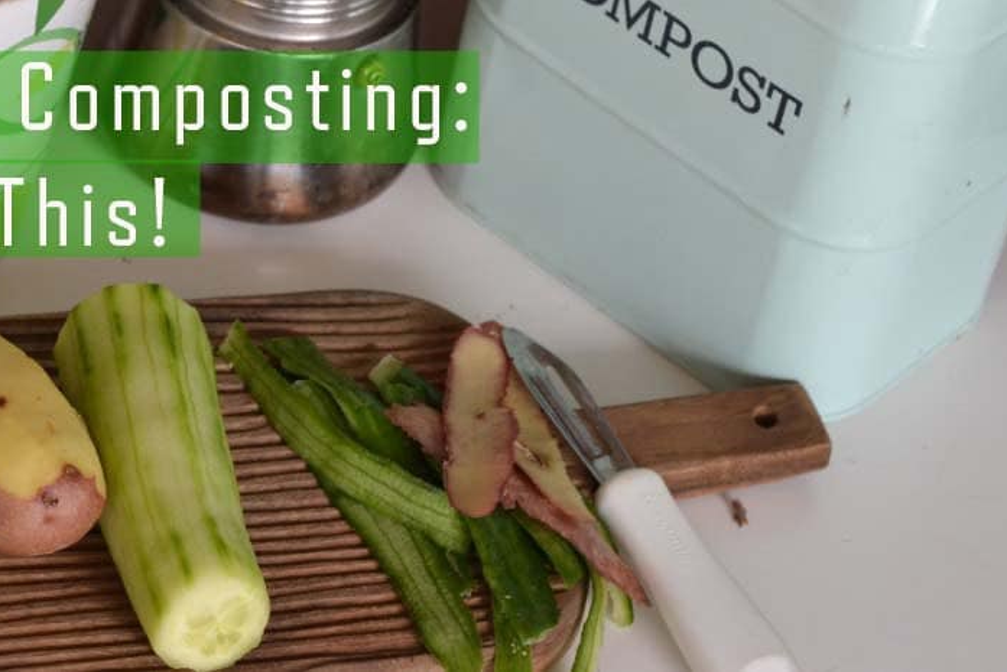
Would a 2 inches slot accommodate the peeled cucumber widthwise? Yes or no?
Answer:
Yes.
